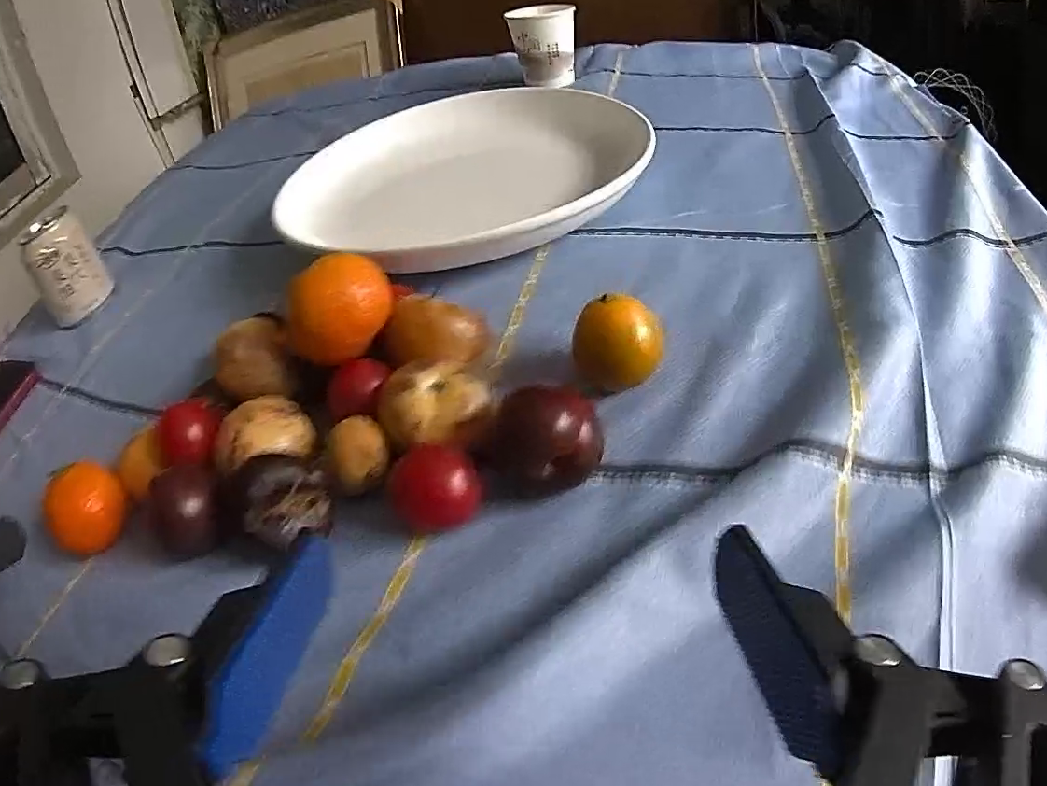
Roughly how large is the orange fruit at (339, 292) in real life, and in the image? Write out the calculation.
Real size: about 4.5 cm
Edges: (339, 253), (339, 363)
Apparent size = 363 - 253 = 110 px
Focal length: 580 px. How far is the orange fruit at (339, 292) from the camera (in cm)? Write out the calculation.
Depth = focal length * real size / apparent size = 580 * 4.5 / 110 = 23.7 cm
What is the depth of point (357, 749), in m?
0.130
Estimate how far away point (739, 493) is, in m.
0.181
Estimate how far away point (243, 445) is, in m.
0.206
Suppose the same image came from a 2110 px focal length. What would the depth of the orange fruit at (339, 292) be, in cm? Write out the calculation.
Depth = focal length * real size / apparent size = 2110 * 4.5 / 110 = 86.3 cm
